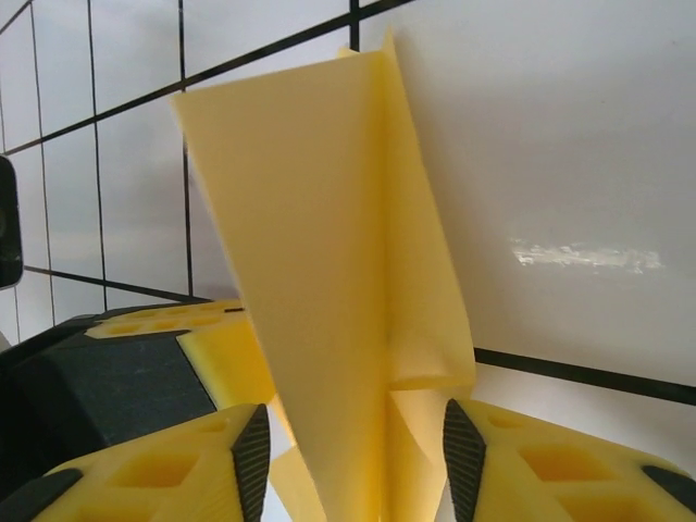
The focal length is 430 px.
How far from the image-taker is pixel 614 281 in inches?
3.73

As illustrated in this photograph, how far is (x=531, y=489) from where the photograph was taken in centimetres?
5.7

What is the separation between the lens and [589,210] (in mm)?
97

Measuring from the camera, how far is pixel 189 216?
0.201 m

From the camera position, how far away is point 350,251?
0.375 feet

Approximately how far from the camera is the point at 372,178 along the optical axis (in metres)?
0.120

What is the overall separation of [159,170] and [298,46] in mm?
105

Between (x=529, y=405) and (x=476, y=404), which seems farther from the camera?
(x=529, y=405)

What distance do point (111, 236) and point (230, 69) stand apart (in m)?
0.140

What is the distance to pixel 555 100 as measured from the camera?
0.099 metres

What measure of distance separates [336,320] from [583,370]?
0.198 ft

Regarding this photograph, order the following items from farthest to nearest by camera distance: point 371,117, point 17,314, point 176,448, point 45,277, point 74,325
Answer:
1. point 17,314
2. point 45,277
3. point 74,325
4. point 371,117
5. point 176,448

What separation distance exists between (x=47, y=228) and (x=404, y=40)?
32.4cm

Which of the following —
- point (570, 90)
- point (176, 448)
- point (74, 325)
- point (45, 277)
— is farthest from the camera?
point (45, 277)

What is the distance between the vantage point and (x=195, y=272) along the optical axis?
0.201 metres

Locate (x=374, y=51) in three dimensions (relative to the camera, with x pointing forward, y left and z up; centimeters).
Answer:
(12.0, -0.8, 6.0)

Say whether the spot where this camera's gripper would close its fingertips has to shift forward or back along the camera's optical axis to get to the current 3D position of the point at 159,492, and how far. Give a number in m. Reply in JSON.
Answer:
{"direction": "back", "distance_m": 0.035}

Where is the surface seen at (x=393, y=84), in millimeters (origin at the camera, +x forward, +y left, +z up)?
(123, -13, 52)

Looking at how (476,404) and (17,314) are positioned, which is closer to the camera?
(476,404)

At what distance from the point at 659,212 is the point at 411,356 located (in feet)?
0.232

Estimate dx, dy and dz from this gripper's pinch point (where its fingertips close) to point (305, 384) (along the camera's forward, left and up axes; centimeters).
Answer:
(1.2, 1.3, 0.5)

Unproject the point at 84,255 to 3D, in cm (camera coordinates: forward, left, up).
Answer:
(28.5, 17.6, 0.7)

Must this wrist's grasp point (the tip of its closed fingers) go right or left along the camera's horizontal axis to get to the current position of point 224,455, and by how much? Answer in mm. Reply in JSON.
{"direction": "left", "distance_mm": 22}

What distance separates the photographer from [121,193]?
24.3 cm

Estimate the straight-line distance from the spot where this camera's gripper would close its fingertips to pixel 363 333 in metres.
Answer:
0.031

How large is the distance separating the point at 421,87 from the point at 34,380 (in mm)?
133

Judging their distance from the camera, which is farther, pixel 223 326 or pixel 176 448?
pixel 223 326
